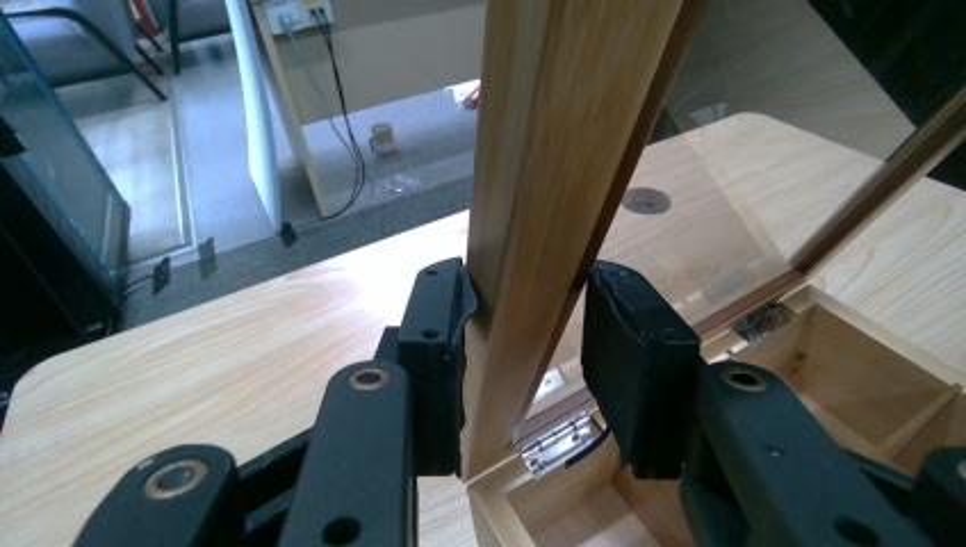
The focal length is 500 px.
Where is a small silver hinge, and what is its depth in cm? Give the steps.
Position in the image: (568, 438)
Opposite edges: (526, 466), (596, 422)
Size in pixels = √((596 - 526)² + (466 - 422)²) = 83 px
Physical size ≈ 3.9 cm
Distance from the camera = focal length × physical size / size in pixels = 500 × 3.9 / 83 = 23.5 cm
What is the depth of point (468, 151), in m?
2.003
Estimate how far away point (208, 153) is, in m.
2.140
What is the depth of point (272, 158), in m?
1.552
